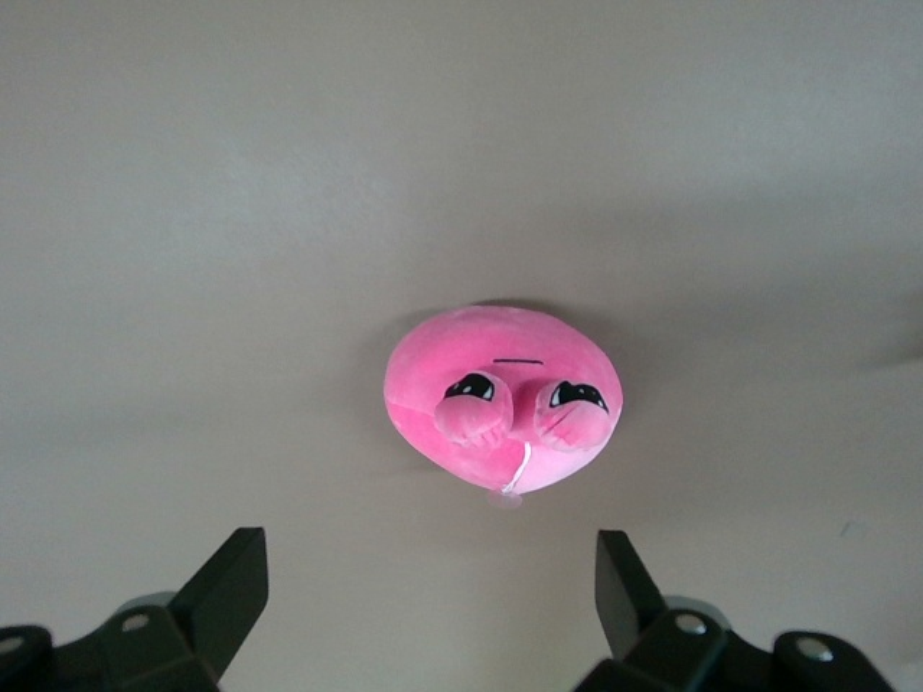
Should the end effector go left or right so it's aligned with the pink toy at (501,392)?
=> Pretty sure it's right.
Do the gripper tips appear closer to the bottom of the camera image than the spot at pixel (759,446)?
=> Yes.
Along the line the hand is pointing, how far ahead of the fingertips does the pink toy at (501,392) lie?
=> Looks like 19.3 centimetres.
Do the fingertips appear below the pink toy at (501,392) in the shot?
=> Yes.
